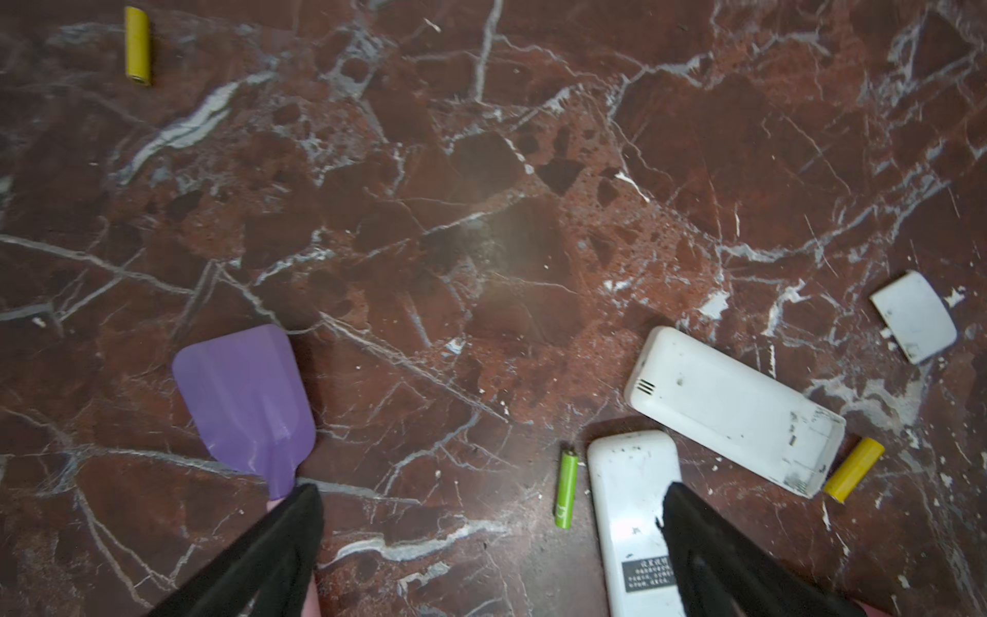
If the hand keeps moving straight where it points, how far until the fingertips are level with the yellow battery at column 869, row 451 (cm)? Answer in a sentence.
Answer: The remaining forward travel before the fingers are even with the yellow battery at column 869, row 451 is 9.3 cm.
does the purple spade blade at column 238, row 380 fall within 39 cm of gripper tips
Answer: yes
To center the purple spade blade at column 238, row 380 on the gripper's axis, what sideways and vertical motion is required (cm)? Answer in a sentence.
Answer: In the gripper frame, pointing the fingers straight at the purple spade blade at column 238, row 380 calls for a shift of 15.1 cm to the left and 4.2 cm down.
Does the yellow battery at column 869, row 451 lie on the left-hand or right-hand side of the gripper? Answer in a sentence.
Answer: The yellow battery at column 869, row 451 lies to the gripper's right.
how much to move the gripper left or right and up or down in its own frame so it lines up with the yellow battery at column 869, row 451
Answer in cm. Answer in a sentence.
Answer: Aligning the claw with the yellow battery at column 869, row 451 in the gripper's frame takes 24.0 cm to the right and 8.6 cm down.
